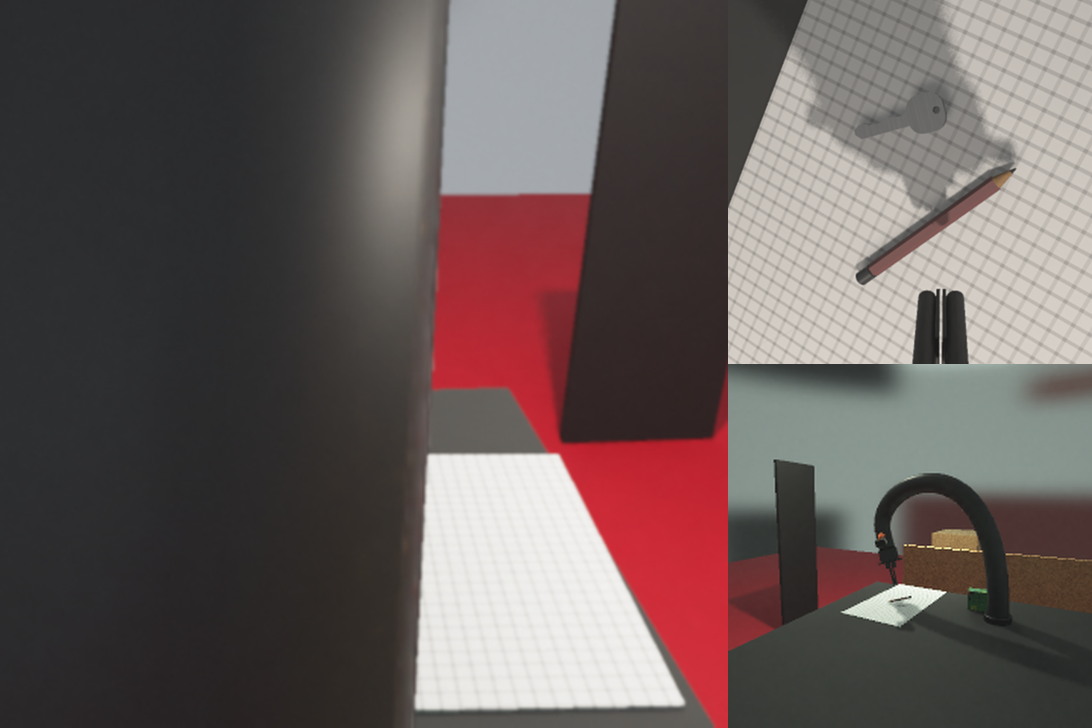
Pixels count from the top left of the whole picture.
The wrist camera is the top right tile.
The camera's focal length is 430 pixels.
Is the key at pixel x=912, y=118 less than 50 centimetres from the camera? Yes
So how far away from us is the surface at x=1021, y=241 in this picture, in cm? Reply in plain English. The z-distance from the camera to the surface at x=1021, y=241 is 21.8 centimetres.
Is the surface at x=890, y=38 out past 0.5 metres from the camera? No
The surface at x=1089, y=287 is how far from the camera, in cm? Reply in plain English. Measured from the camera, the surface at x=1089, y=287 is 20.9 centimetres away.
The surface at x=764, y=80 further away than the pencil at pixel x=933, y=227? Yes
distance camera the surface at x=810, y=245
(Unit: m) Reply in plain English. The surface at x=810, y=245 has a depth from the camera of 0.261 metres.
